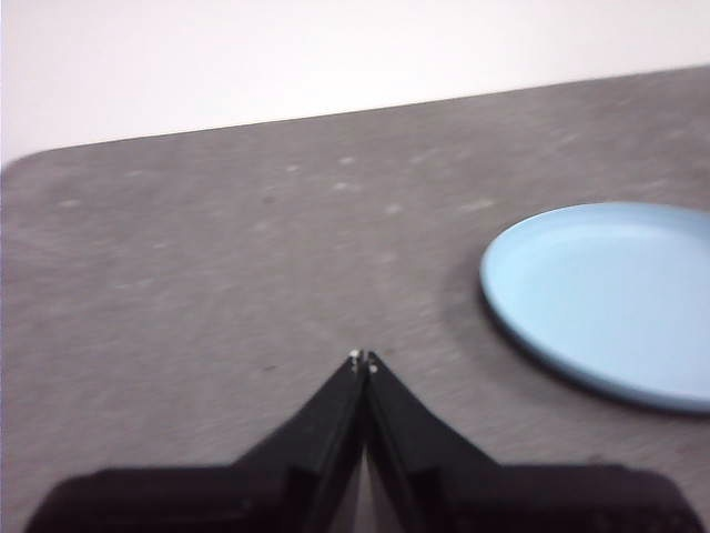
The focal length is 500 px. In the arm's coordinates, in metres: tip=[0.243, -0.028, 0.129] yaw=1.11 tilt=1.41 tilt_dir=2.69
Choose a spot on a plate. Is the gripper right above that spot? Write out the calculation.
Plate: pixel (606, 299)
Where the gripper would land: below the image
Gap right in the image ≈ 0.152 m
Gap up in the image ≈ 0.184 m
Image right, in the arm's axes = (cos(yaw), sin(yaw)) = (cos(1.11), sin(1.11)) = (0.445, 0.896)
Image up, in the arm's axes = (-sin(yaw), cos(yaw)) = (-0.896, 0.445)
Move = gap right * image right + gap up * image up = 0.152 * (0.445, 0.896) + 0.184 * (-0.896, 0.445) = (-0.097, 0.218) m
Target = tip + move = (0.243, -0.028) + (-0.097, 0.218) = (0.146, 0.190) m
Length of the move = sqrt((-0.097)^2 + 0.218^2) = 0.239 m
Lined up (within 0.02 m)? 0.239 >= 0.02, so no
